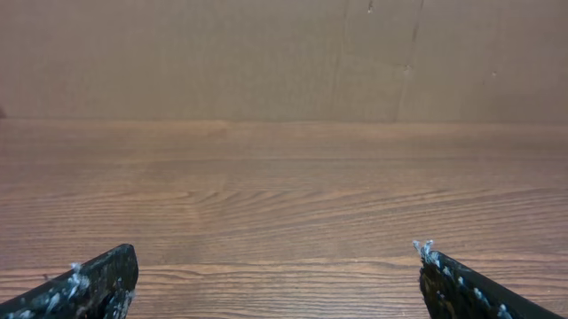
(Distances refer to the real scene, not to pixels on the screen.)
The direct distance between the point at (x=468, y=175) and the point at (x=537, y=168) works out to 13.7 cm.
The depth of the point at (x=303, y=104) is 61.0 cm.
The depth of the point at (x=325, y=50) is 56.1 cm.
The z-distance from the camera to the point at (x=108, y=290) is 7.9 cm.
From where the picture was taken, the point at (x=537, y=168) is about 48.5 cm away.
Seen from the camera, the point at (x=287, y=265) lies at a depth of 29.6 cm.
